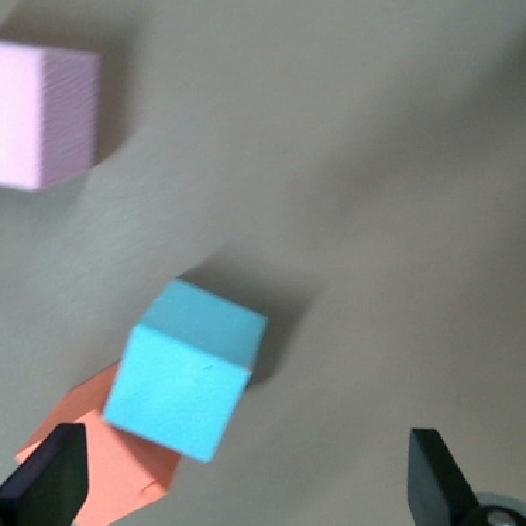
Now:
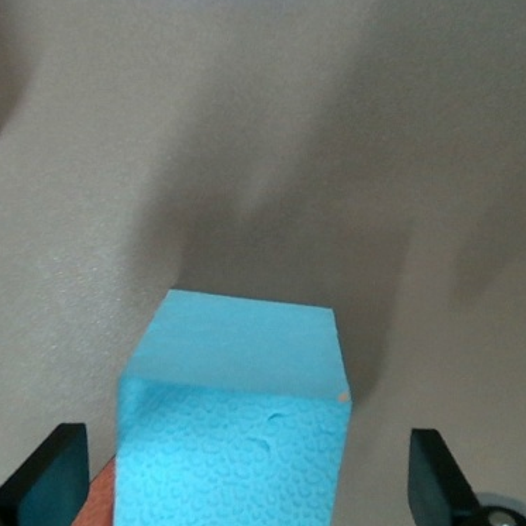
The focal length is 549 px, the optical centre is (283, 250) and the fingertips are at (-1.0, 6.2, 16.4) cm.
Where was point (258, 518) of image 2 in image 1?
[187, 416]
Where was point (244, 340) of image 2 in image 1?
[207, 322]
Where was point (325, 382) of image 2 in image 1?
[242, 356]
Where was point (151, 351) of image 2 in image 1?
[154, 314]
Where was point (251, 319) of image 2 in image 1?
[217, 310]
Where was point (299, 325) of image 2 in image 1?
[243, 321]
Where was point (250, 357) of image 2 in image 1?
[206, 333]
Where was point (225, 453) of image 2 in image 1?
[177, 378]
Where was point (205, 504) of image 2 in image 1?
[160, 401]
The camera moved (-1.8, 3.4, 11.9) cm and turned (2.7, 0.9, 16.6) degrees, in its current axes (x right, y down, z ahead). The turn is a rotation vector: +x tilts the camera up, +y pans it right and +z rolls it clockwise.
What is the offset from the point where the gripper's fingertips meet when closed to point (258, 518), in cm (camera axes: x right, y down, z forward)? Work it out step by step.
In image 1: (187, 416)
Lens distortion: small
Corrected for the turn = (187, 416) rotated by (-2.7, -0.9, -16.6) degrees = (233, 467)
Parallax in y = 467 - 518 = -51 px
Pixels from centre = 467 - 250 = 217 px
Depth = (focal length · move down - pixels from centre · move ahead) / parallax = (549 · 3.4 - 217 · 11.9) / (-51) = (1866.6 - 2582.3) / (-51) = -715.7 / (-51) = 14.0 cm
Right of the camera = (x - centre x) · depth / focal length = (258 - 283) · 14.0 / 549 = -0.6 cm
Down from the camera = (y - centre y) · depth / focal length = (518 - 250) · 14.0 / 549 = 6.8 cm
From the fingertips = (right, down, depth) - fingertips = (-0.6, 6.8, 14.0) - (-1.0, 6.2, 16.4) = (0.4, 0.6, -2.4) cm
Would closing now pinch that exact spot? maybe
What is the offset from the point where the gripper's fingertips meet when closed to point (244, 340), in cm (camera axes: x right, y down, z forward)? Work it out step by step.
In image 1: (207, 322)
Lens distortion: small
Corrected for the turn = (207, 322) rotated by (-2.7, -0.9, -16.6) degrees = (225, 369)
Parallax in y = 369 - 340 = 29 px
Pixels from centre = 369 - 250 = 119 px
Depth = (focal length · move down - pixels from centre · move ahead) / parallax = (549 · 3.4 - 119 · 11.9) / 29 = (1866.6 - 1416.1) / 29 = 450.5 / 29 = 15.5 cm
Right of the camera = (x - centre x) · depth / focal length = (244 - 283) · 15.5 / 549 = -1.1 cm
Down from the camera = (y - centre y) · depth / focal length = (340 - 250) · 15.5 / 549 = 2.5 cm
From the fingertips = (right, down, depth) - fingertips = (-1.1, 2.5, 15.5) - (-1.0, 6.2, 16.4) = (-0.1, -3.7, -0.9) cm
Would closing now pinch that exact spot? no
